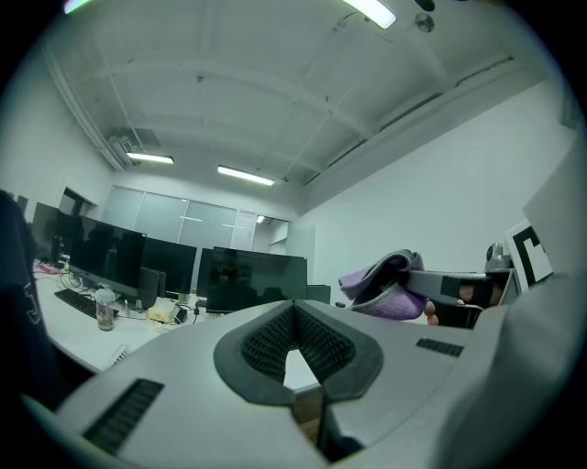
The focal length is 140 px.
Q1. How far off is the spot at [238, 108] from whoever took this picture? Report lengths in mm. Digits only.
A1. 2015

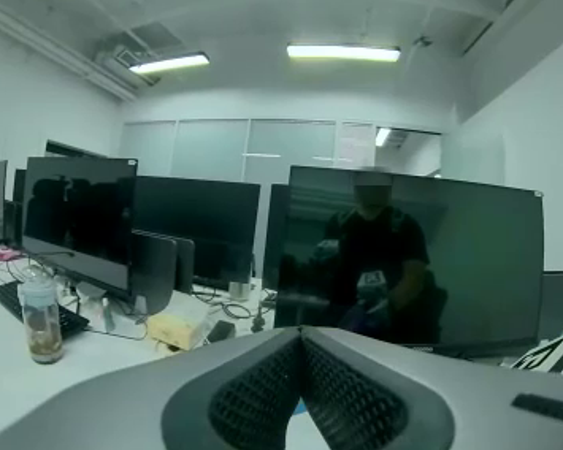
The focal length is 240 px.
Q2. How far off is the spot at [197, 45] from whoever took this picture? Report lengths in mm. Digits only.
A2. 3414

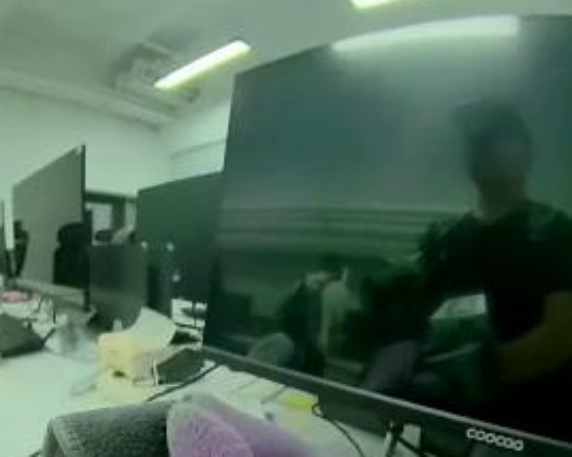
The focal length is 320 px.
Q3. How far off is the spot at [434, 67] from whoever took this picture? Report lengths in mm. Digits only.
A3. 302

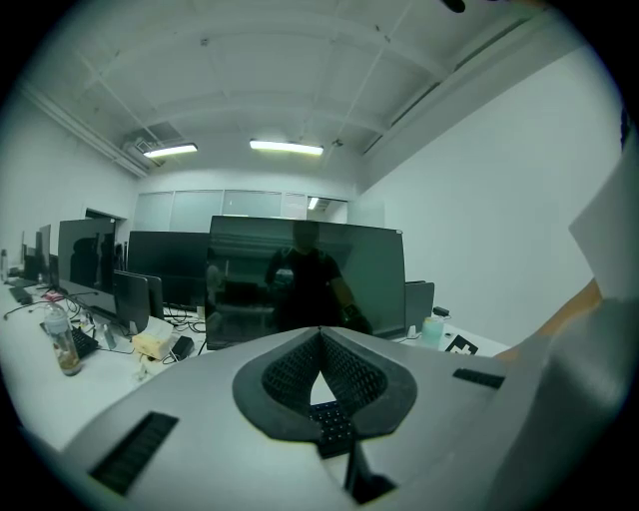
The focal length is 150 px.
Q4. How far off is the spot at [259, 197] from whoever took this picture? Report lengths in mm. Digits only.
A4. 2967

